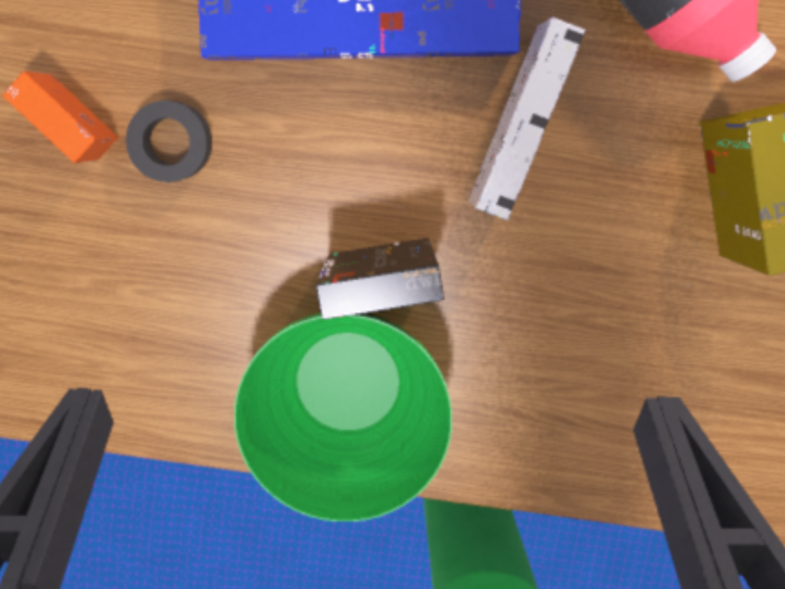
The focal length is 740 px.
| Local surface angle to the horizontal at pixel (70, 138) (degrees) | 0 |
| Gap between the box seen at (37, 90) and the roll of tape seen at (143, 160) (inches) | 0.4 |
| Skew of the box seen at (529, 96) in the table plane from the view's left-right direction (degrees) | 69 |
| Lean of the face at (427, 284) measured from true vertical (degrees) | 90 |
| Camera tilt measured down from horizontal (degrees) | 77 |
